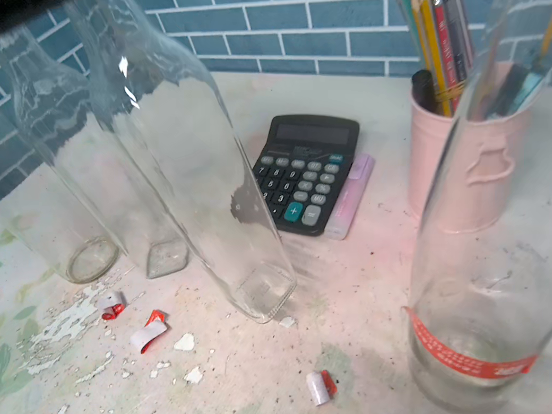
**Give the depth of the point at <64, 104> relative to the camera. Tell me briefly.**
I'd say 29.3 cm.

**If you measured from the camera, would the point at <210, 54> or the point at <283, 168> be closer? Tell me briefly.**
Pretty sure it's the point at <283, 168>.

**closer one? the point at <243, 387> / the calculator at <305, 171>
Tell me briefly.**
That would be the point at <243, 387>.

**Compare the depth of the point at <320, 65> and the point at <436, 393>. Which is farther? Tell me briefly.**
The point at <320, 65>, it's more distant.

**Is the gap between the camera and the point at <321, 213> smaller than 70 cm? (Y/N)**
Y

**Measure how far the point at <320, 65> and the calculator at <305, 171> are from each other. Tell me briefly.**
The distance is about 30.0 cm.

